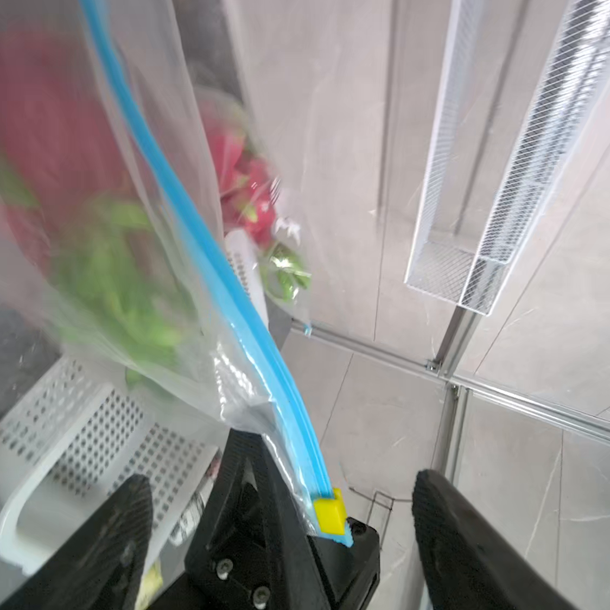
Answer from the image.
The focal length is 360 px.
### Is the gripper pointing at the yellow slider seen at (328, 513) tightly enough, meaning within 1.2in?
No

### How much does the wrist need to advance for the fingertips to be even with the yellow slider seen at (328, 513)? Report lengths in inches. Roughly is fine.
Approximately 1in

